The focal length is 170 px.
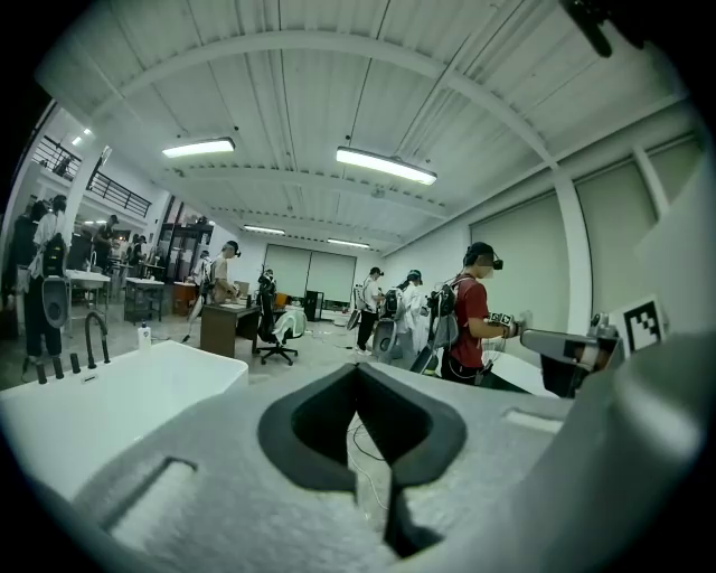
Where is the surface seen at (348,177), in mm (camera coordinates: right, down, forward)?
(-150, -1632, 2383)

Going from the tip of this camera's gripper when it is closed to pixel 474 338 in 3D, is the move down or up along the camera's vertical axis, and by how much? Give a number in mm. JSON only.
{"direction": "down", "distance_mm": 286}

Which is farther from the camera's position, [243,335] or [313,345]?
[313,345]

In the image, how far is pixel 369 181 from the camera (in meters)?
2.438

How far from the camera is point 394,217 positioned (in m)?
3.541

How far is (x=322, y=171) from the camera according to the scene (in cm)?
228.4

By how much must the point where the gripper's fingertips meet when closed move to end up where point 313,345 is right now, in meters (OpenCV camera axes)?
(-0.912, 1.229, 3.172)

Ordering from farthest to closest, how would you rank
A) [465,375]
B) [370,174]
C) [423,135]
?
[370,174], [423,135], [465,375]

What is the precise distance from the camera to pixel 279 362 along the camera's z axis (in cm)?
222.4

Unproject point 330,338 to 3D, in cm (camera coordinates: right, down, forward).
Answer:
(-66.5, 135.6, 395.0)

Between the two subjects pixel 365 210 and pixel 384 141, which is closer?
pixel 384 141

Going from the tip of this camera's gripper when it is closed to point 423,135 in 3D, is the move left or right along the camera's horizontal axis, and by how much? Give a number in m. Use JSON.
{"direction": "right", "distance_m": 0.704}

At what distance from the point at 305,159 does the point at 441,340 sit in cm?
265.4

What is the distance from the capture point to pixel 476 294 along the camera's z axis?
86.6 centimetres

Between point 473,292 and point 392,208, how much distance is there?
2767 millimetres

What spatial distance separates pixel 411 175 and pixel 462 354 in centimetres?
185.2

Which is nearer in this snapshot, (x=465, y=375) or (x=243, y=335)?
(x=465, y=375)

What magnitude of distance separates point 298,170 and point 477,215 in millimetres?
2970

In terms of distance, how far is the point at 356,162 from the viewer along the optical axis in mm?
1637

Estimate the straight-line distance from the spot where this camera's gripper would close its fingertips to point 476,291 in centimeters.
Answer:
101.7

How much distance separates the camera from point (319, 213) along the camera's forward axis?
3749 millimetres

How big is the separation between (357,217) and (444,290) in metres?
3.247

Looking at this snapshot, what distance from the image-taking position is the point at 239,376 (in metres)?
0.812

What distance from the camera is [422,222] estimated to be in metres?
3.526

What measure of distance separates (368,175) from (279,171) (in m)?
1.391

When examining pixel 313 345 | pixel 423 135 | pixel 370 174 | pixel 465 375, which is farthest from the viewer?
pixel 313 345

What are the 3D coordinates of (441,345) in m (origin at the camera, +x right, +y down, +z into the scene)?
(0.505, 0.382, 0.936)
